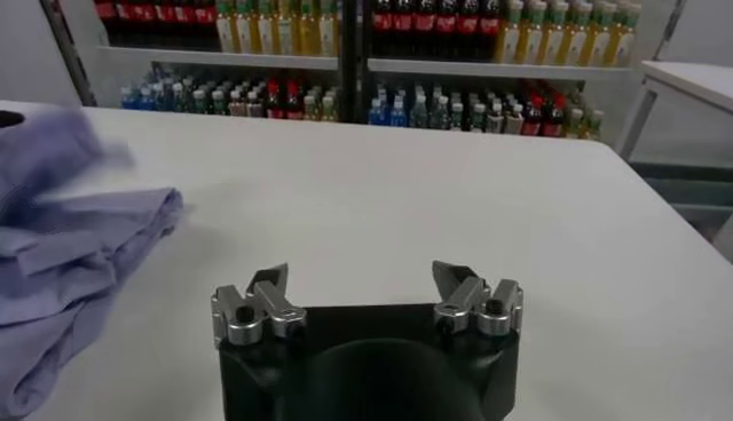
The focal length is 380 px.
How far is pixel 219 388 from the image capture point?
259mm

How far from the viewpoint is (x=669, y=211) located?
44.9cm

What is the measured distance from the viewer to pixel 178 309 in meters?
0.314

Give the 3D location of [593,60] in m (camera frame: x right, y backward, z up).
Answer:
(0.768, -1.295, 0.533)

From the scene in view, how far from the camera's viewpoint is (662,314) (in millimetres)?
322

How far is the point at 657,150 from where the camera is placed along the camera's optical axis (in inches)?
85.97

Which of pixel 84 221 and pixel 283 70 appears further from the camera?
pixel 283 70

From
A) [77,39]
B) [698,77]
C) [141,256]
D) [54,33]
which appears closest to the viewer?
[141,256]

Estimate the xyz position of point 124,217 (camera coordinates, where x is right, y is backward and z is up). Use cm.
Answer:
(-26.0, -39.8, -0.3)

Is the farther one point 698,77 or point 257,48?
point 257,48

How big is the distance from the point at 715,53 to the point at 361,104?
1.729 meters

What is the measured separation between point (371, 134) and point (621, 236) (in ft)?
1.210

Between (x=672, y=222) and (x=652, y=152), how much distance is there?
2.214m

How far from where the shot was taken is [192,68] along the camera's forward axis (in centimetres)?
164.8

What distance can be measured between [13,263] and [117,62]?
4.926 feet

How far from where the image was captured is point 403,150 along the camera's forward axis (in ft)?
1.853

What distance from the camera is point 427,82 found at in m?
1.580
